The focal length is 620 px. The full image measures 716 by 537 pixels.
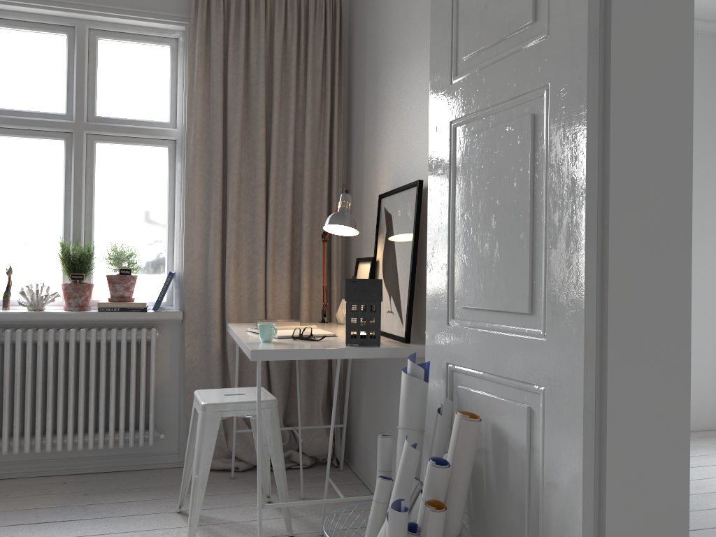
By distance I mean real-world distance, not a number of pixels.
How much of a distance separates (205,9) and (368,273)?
66.8 inches

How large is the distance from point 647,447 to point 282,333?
4.78ft

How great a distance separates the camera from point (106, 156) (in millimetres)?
3326

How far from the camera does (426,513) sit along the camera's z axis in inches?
60.1

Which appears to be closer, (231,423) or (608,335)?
(608,335)

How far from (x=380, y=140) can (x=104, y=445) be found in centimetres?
204

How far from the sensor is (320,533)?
2.45 metres

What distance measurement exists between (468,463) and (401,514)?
25 centimetres

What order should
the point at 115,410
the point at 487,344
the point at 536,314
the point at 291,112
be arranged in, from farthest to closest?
the point at 291,112, the point at 115,410, the point at 487,344, the point at 536,314

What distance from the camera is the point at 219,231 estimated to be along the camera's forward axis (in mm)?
3231

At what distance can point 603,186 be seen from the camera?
4.55 ft

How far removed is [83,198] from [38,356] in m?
0.83

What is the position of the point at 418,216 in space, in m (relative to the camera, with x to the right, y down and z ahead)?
(0.23, -0.19, 2.32)

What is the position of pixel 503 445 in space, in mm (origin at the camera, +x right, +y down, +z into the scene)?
(375, 461, 1593)

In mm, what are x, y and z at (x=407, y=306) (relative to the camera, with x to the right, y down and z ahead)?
(184, 151, 2320)

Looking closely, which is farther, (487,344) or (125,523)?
(125,523)

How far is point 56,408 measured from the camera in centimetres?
314

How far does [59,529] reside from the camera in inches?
96.7

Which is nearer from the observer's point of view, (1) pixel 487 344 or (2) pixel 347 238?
(1) pixel 487 344

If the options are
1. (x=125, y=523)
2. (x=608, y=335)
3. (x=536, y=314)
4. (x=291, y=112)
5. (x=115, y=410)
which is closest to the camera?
(x=608, y=335)

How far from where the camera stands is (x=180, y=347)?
3.31m

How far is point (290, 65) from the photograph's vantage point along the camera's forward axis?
338 centimetres

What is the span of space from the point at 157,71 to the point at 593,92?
2689 mm
